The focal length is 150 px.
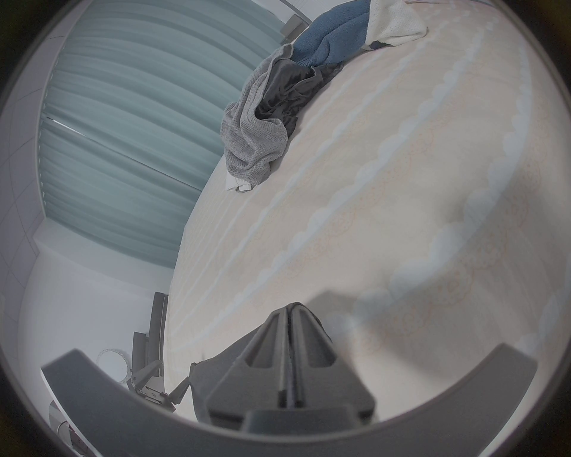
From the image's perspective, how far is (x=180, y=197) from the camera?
4.711 ft

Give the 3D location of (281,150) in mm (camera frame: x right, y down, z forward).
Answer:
(-6, -120, 219)

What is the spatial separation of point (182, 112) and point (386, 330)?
160.1 cm

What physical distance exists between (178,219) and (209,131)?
1.069m

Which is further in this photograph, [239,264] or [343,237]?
[239,264]

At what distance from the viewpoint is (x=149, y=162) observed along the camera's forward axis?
1.082 m

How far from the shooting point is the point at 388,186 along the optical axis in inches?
3.65

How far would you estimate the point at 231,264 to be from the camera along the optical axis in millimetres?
237

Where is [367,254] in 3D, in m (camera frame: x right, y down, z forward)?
(0.053, 0.016, 0.091)

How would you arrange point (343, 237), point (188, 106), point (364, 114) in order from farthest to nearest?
1. point (188, 106)
2. point (364, 114)
3. point (343, 237)

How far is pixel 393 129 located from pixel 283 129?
0.154 m

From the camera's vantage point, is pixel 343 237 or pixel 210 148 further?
pixel 210 148

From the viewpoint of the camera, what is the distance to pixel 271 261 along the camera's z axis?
0.530 feet

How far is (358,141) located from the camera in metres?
0.125

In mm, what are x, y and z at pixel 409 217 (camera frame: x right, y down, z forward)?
(75, -7, 77)

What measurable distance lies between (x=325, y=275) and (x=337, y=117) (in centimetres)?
18.4

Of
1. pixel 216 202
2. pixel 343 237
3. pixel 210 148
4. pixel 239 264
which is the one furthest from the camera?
pixel 210 148

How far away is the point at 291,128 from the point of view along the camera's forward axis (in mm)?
233

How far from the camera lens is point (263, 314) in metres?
0.143

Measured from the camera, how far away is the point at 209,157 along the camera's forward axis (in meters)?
1.263

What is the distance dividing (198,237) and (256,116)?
1.633ft

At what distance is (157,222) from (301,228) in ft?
6.877

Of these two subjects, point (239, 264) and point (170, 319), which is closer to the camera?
point (239, 264)
